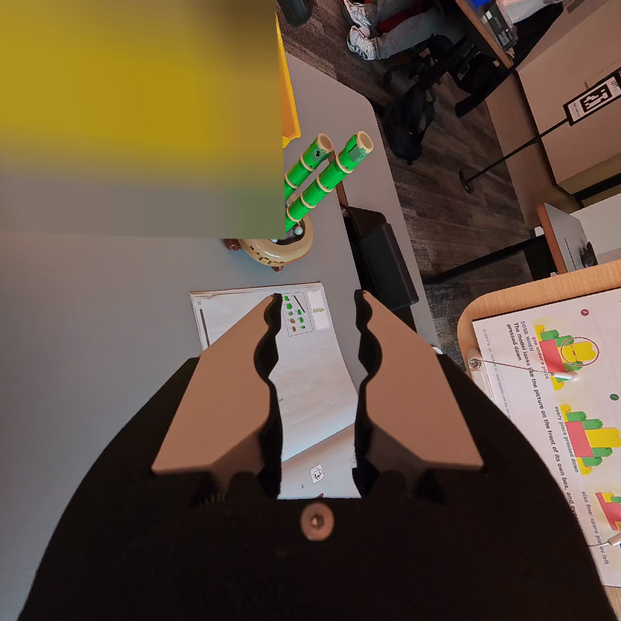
depth to the grey table @ (72, 349)	23.6 centimetres.
far object the spot at (336, 46) vs the illustrated sheet @ (572, 424)	The spot at (336, 46).
nearest pick (the spot at (409, 213), the tan pot @ (283, 251))	The tan pot @ (283, 251).
the instruction booklet @ (313, 368) camera distance	35.7 centimetres.
range to the spot at (269, 473)	28.5 centimetres.
far object the spot at (393, 397) vs the spot at (403, 150)	The spot at (403, 150).
the spot at (617, 361) z-depth	26.7 centimetres.
